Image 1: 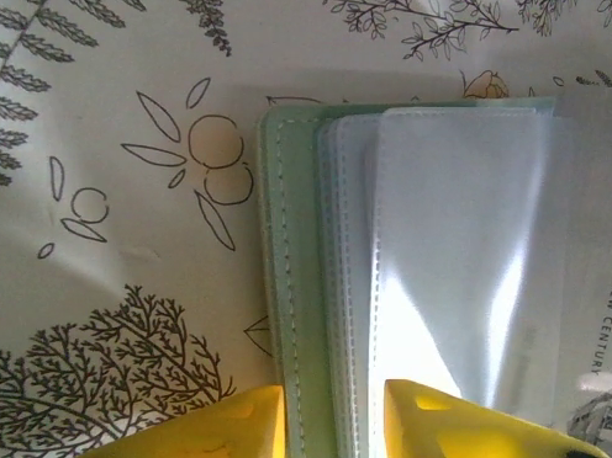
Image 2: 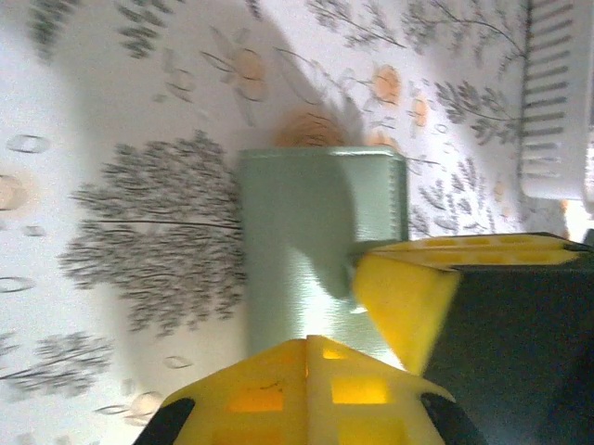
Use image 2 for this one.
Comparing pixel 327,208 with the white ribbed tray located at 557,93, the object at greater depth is the white ribbed tray located at 557,93.
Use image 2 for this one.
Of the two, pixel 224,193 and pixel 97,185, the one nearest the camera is pixel 97,185.
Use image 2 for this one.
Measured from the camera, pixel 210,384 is 6.9 cm away.
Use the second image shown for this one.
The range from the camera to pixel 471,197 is 21.9 cm.
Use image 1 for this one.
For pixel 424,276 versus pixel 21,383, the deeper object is pixel 424,276.
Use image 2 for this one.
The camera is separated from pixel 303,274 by 12.6 cm.
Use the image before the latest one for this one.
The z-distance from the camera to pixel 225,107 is 9.1 cm.
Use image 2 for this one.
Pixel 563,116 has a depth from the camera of 22.8 cm.
